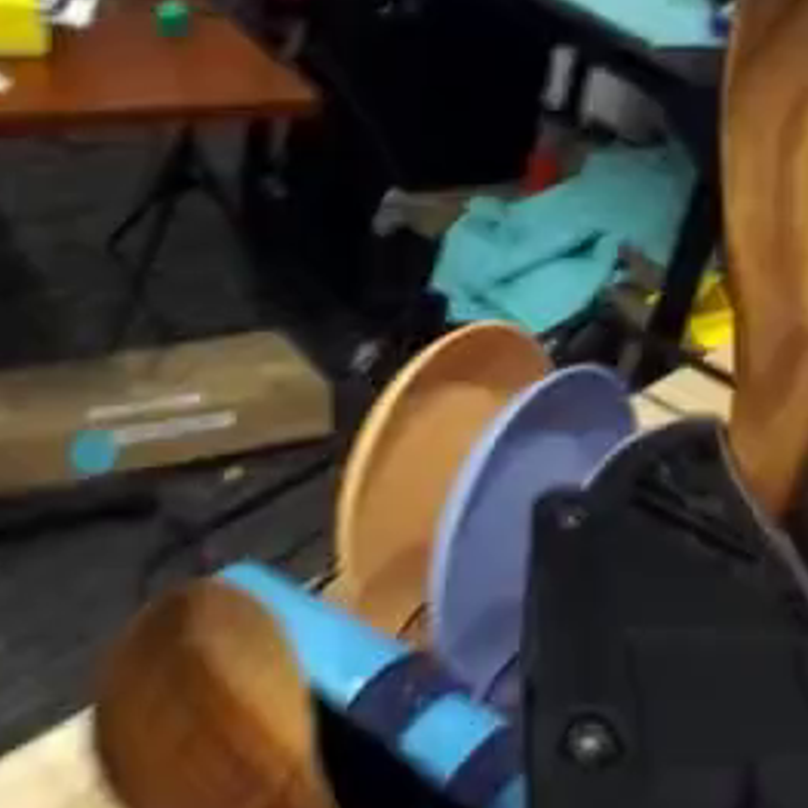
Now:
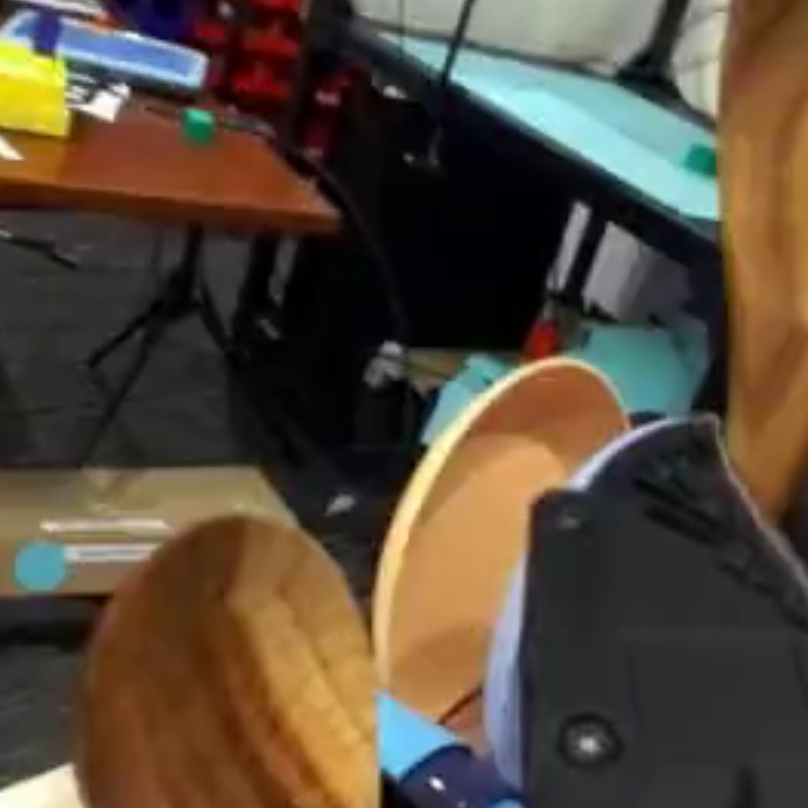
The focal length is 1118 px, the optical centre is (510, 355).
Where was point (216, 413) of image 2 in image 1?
[234, 278]
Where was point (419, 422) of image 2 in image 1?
[428, 265]
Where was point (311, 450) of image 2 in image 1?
[329, 299]
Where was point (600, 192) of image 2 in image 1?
[579, 34]
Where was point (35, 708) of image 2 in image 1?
[113, 577]
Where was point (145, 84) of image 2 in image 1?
out of view
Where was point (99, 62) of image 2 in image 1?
out of view
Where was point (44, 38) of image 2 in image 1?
out of view
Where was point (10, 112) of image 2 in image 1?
out of view
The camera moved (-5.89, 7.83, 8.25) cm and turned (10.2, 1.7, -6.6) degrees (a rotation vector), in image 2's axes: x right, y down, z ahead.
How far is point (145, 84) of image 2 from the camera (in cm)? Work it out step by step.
Match in image 1: out of view, so can't triangulate
Depth: about 180.1 cm
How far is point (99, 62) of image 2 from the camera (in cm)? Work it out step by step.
Match in image 1: out of view, so can't triangulate
Depth: about 175.3 cm
